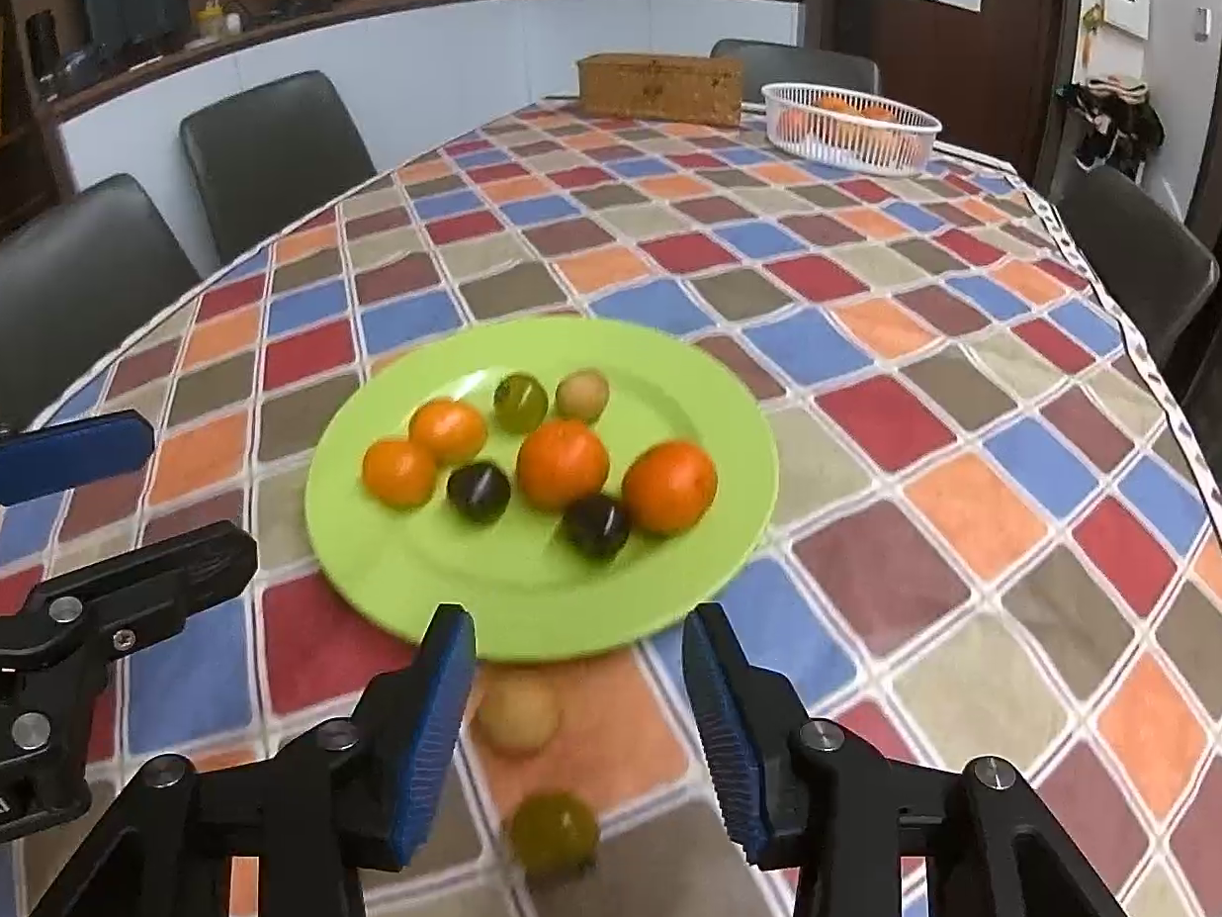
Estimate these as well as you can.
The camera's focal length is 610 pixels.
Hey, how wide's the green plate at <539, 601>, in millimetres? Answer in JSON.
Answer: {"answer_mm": 211}
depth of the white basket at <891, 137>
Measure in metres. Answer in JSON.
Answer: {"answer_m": 0.631}
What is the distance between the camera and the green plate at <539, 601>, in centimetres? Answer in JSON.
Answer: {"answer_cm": 22.5}
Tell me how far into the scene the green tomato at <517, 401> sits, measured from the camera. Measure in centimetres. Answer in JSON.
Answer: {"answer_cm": 29.4}
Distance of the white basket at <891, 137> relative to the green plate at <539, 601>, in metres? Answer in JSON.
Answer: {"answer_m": 0.743}
